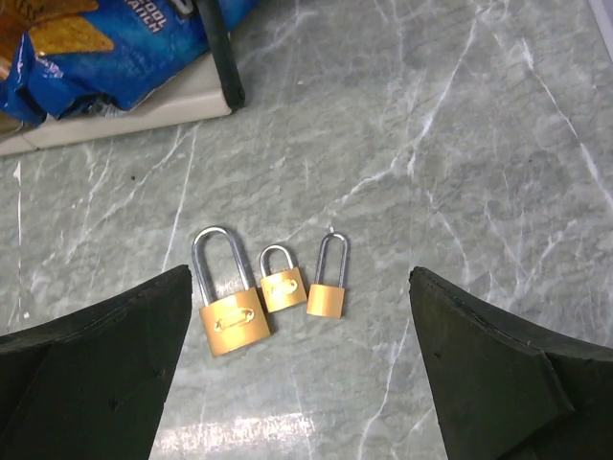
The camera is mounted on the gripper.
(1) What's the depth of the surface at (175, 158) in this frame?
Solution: About 386 mm from the camera.
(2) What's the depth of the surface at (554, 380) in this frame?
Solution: About 60 mm from the camera.
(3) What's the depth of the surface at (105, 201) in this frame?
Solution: About 393 mm from the camera.
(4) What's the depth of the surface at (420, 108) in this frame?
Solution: About 345 mm from the camera.
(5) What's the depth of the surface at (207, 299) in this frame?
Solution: About 348 mm from the camera.
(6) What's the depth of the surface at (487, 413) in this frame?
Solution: About 84 mm from the camera.
